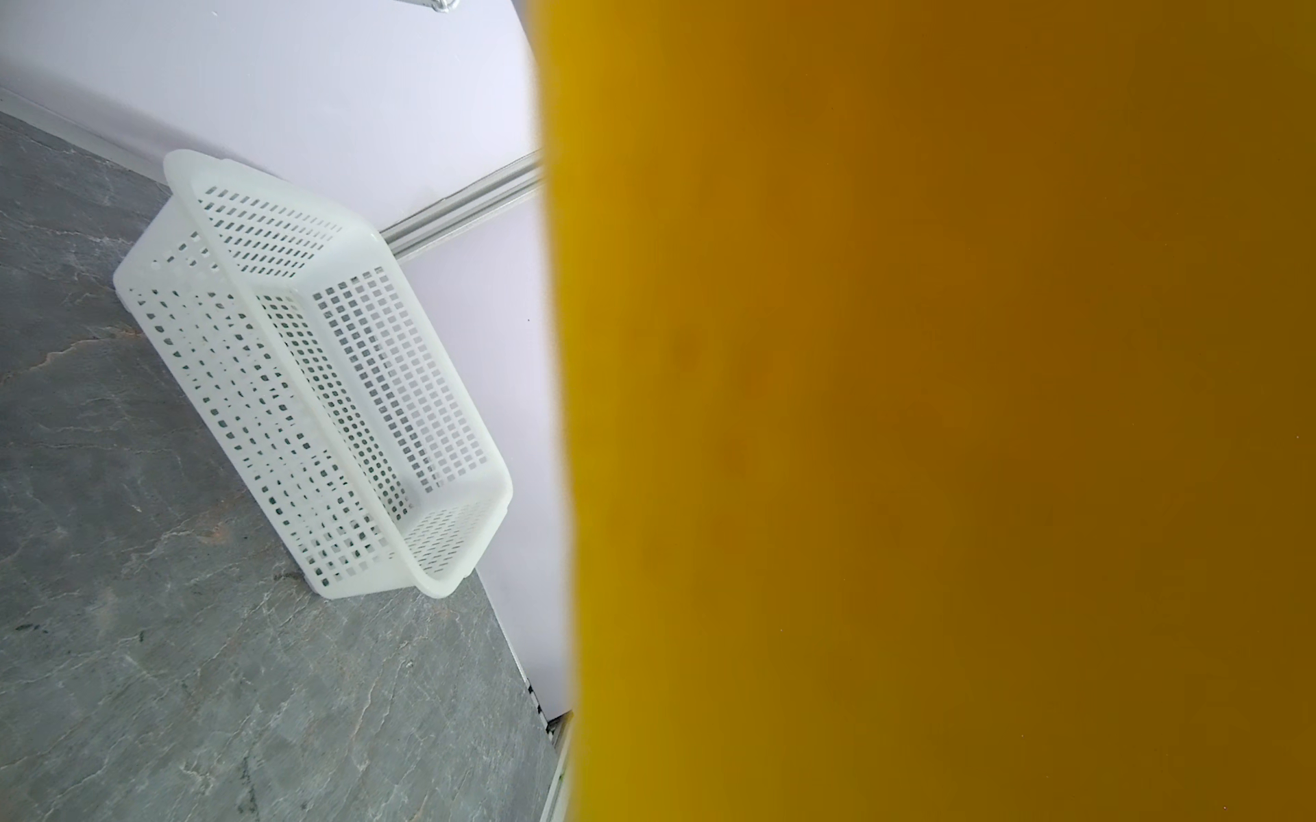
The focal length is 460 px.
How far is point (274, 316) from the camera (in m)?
0.468
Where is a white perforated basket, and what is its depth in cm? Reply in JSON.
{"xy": [354, 378], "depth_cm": 53.5}
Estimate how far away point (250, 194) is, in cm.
36.4
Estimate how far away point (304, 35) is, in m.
0.399
